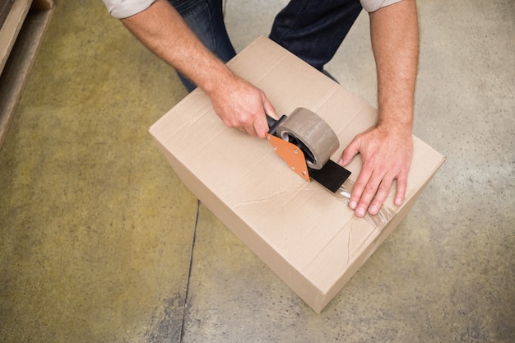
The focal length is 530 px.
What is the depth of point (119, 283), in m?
1.344
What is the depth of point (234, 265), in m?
1.335
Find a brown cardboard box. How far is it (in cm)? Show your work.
Position in the image: (276, 190)
Edges: (201, 91), (364, 259)
Size in the image = √((364 - 201)² + (259 - 91)²) = 234 px
Physical size ≈ 46.5 cm
Distance from the camera = focal length · physical size / size in the image = 530 · 46.5 / 234 = 105.3 cm
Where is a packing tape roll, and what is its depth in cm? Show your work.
Position in the image: (309, 136)
Edges: (289, 115), (330, 156)
Size in the image = √((330 - 289)² + (156 - 115)²) = 58 px
Physical size ≈ 10.4 cm
Distance from the camera = focal length · physical size / size in the image = 530 · 10.4 / 58 = 95.0 cm
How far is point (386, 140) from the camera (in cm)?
103.3
